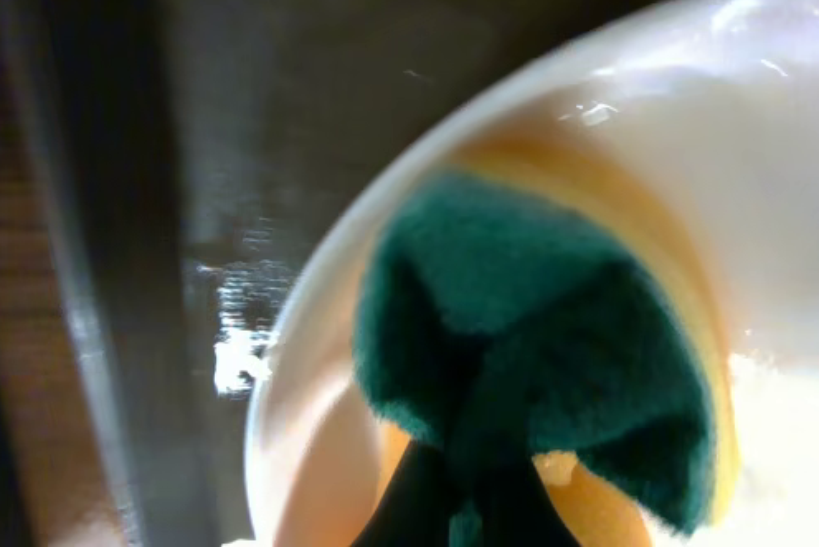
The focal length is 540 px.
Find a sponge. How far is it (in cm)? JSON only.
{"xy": [527, 346], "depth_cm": 8.6}
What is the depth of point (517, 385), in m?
0.083
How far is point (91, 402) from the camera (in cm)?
12.6
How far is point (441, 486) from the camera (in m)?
0.069
